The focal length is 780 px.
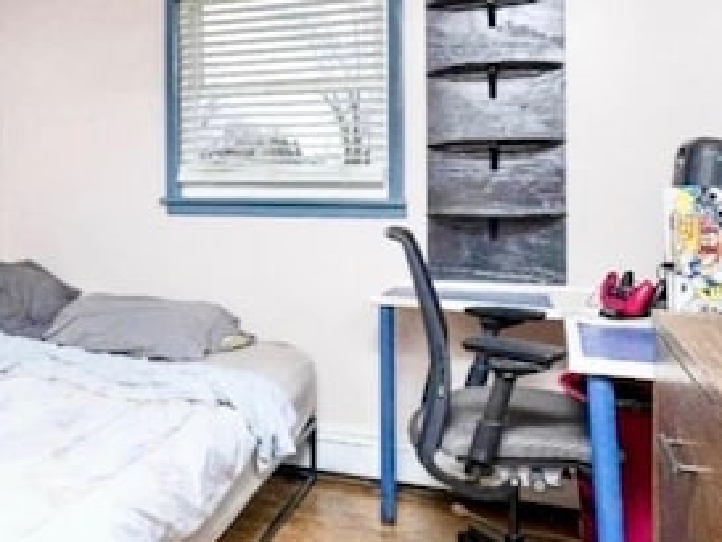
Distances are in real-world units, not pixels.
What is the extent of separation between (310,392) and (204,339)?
48 centimetres

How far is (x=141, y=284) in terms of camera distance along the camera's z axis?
349 cm

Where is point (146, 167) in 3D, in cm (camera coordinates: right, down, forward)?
(-99, -47, 347)

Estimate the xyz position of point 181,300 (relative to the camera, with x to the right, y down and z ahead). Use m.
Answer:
(-0.81, 0.13, 3.42)

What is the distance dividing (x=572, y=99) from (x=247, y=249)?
1413 millimetres

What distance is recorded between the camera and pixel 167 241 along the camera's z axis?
3464 mm

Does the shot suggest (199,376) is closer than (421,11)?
Yes

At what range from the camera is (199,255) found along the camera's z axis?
3.44m

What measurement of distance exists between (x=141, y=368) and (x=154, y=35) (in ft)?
5.42

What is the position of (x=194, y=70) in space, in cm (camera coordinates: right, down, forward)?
(-75, -91, 340)

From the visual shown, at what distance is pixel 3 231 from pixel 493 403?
263cm

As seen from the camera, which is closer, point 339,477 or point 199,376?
point 199,376

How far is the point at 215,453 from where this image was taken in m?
2.05

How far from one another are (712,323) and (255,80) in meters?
2.32

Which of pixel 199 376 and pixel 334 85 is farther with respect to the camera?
pixel 334 85

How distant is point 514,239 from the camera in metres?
3.22

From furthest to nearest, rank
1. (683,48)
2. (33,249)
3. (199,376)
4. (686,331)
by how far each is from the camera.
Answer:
(33,249) → (683,48) → (199,376) → (686,331)

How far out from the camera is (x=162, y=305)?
3.05 metres

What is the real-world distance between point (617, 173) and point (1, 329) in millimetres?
2406

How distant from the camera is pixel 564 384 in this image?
2795mm

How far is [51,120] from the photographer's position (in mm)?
3546

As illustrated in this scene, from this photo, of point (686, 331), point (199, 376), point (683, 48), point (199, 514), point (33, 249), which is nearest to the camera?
point (686, 331)

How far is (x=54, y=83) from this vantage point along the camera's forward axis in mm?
3523
